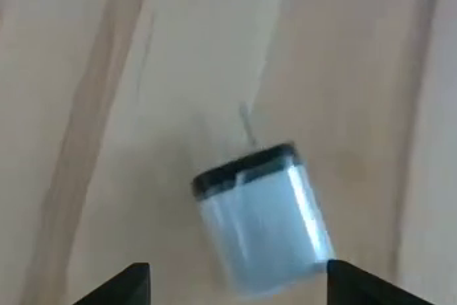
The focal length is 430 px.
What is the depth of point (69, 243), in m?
0.140
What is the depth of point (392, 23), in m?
0.148
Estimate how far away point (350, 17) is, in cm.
14.7
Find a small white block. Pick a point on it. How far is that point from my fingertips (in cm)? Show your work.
Where the fingertips would meet: at (248, 286), depth: about 10.9 cm
Small white block: at (262, 228), depth: about 11.2 cm
Ahead = object depth - fingertip depth = 11.2 - 10.9 = 0.3 cm
Right of the fingertips: about 0.4 cm
Down from the fingertips: about -1.4 cm
Straight-line distance = sqrt(ahead^2 + right^2 + down^2) = sqrt(0.3^2 + 0.4^2 + (-1.4)^2) = 1.5 cm
